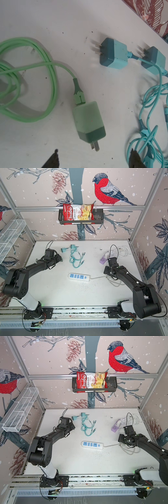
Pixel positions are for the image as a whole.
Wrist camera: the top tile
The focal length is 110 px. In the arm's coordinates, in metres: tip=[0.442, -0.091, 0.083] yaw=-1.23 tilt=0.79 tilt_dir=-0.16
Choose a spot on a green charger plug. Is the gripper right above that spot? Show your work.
Green charger plug: pixel (89, 124)
Going straight down, the gripper lands at: (70, 143)
Offset right in the picture ≈ 0.010 m
Offset up in the picture ≈ 0.026 m
Picture right, in the arm's axes = (cos(yaw), sin(yaw)) = (cos(-1.23), sin(-1.23)) = (0.334, -0.942)
Picture up, in the arm's axes = (-sin(yaw), cos(yaw)) = (0.942, 0.334)
Move = offset right × picture right + offset up × picture up = 0.010 × (0.334, -0.942) + 0.026 × (0.942, 0.334) = (0.028, -0.001) m
Goal = tip + move = (0.442, -0.091) + (0.028, -0.001) = (0.470, -0.092) m
Length of the move = √(0.028² + (-0.001)²) = 0.028 m
Lined up (within 0.02 m)? 0.028 ≥ 0.02, so no
